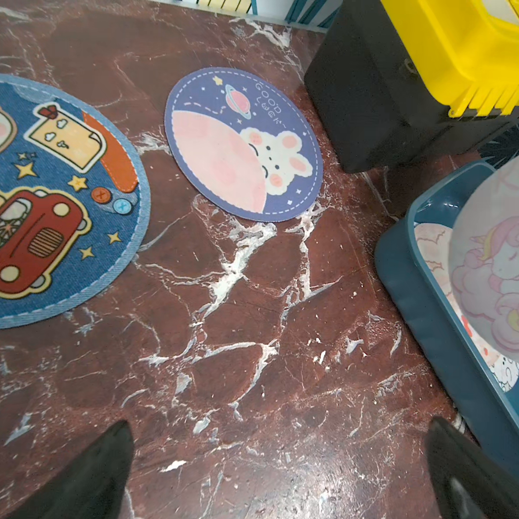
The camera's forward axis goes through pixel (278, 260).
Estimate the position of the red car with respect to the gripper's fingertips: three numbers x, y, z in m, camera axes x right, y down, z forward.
(-0.172, -0.066, 0.106)
